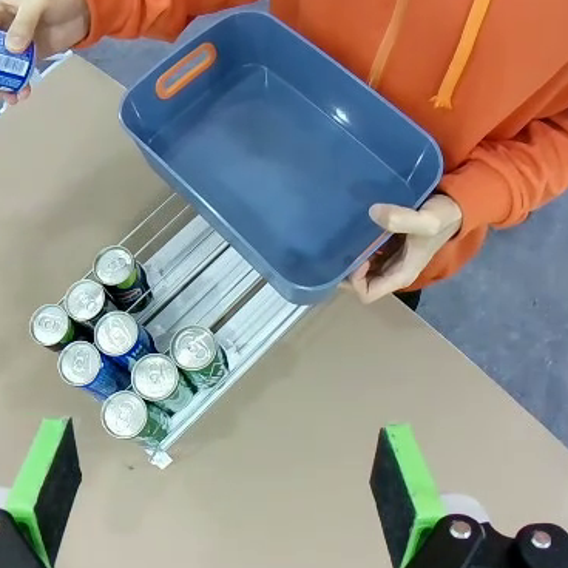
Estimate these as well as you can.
Which has the larger distance to the camera, the rack located at (202, 283) or the can located at (130, 417)?
a. the can
b. the rack
b
Teleop here, how wide is the can located at (130, 417) so I can set the jaws?
a. 22 millimeters
b. 45 millimeters
b
Looking at this photo, what's the depth of the blue tub?
a. 132 millimeters
b. 219 millimeters
c. 601 millimeters
d. 363 millimeters
c
